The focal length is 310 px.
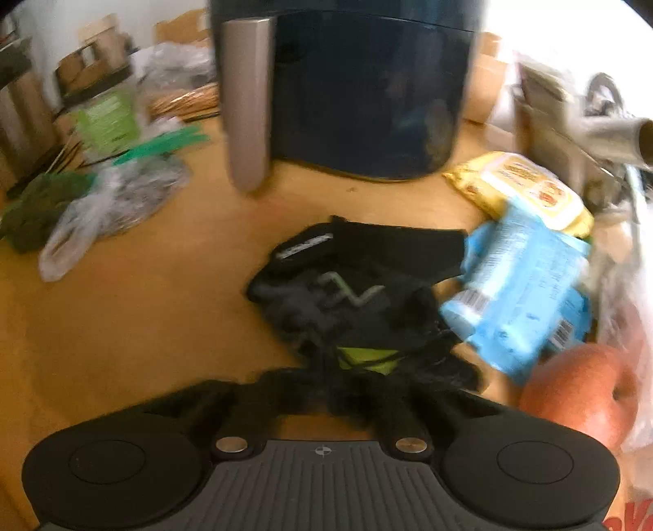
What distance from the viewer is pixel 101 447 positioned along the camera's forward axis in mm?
48

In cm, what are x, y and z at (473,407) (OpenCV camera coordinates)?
(4.3, 3.5, 7.5)

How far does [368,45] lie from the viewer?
149 mm

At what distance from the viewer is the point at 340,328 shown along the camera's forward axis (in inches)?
6.45

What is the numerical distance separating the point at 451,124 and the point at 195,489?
0.279m

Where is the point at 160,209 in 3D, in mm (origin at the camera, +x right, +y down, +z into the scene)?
(-140, -64, 233)

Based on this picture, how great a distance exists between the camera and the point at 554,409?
0.109 metres

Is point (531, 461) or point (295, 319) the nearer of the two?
point (531, 461)

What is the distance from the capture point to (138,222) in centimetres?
22.4

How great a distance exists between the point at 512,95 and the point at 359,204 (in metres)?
0.199

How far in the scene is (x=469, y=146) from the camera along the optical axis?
30.3 cm

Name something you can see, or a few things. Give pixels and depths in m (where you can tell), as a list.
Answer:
- dark air fryer (359, 90): 0.178 m
- black glove (355, 294): 0.174 m
- apple (580, 392)

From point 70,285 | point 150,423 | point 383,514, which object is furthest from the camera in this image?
point 70,285

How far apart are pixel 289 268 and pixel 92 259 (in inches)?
6.85

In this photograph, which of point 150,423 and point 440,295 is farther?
point 440,295

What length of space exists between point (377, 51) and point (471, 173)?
0.137 meters

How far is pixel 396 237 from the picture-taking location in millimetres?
190

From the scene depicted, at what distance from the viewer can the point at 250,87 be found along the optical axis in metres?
0.150
